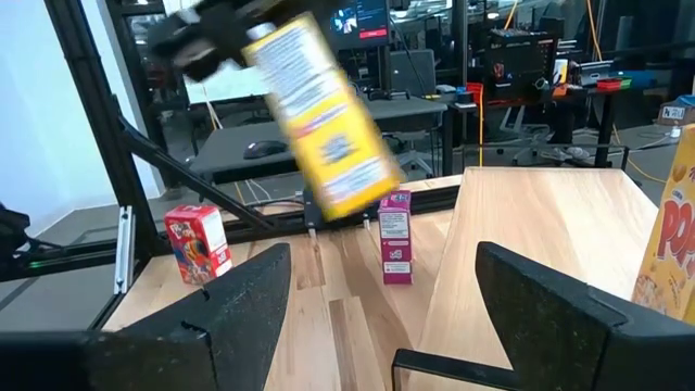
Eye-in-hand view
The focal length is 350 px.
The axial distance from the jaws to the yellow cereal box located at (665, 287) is 5.4 cm.
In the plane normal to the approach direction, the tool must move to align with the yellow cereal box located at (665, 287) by 14.6 cm right and 5.0 cm down.
